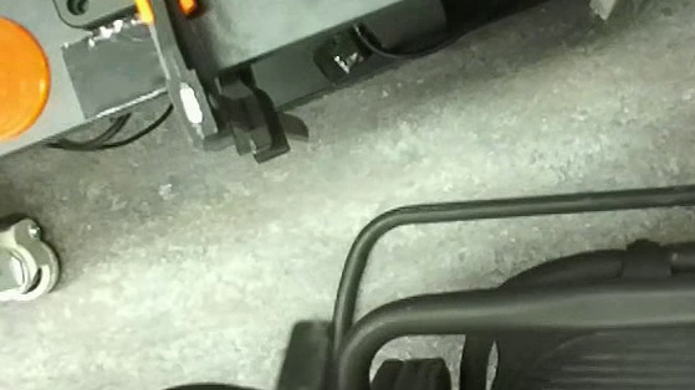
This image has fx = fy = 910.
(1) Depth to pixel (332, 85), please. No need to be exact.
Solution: 119 centimeters
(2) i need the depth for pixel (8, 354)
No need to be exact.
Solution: 135 centimeters
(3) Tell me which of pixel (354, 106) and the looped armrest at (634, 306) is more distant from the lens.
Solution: Pixel (354, 106)
